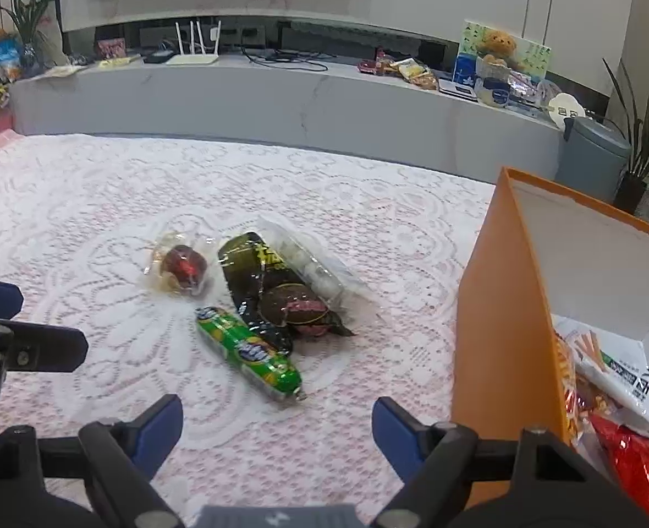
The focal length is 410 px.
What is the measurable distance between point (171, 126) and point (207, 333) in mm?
1524

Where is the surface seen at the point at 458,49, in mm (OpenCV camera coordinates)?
(559, -872, 1442)

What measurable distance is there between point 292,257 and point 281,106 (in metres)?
1.306

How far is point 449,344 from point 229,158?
0.344m

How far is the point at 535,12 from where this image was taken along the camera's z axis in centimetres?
127.0

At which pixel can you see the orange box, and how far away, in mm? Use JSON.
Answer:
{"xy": [494, 320], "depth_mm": 213}

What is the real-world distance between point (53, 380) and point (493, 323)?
0.896 ft

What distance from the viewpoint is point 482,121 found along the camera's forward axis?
4.480 feet

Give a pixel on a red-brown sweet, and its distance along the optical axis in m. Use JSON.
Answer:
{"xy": [181, 267], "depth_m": 0.278}

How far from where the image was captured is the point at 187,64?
1383 mm

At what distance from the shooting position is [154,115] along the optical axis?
1509 millimetres

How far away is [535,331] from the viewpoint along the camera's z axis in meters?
0.152

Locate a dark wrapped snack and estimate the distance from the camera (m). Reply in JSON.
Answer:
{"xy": [280, 300], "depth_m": 0.264}

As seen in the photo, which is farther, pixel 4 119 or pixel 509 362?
pixel 4 119

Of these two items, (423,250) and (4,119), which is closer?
(423,250)

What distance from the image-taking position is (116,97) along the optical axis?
4.802ft

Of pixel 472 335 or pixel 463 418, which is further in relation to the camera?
pixel 472 335

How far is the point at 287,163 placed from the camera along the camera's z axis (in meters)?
0.489

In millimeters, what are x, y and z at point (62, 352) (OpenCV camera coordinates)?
(-104, 33, 137)

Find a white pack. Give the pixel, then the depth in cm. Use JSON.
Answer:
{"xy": [626, 369], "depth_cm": 25.1}

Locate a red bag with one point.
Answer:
[648,490]

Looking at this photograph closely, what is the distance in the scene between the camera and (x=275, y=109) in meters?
1.461

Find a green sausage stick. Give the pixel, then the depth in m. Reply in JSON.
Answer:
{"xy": [249, 353], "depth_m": 0.235}
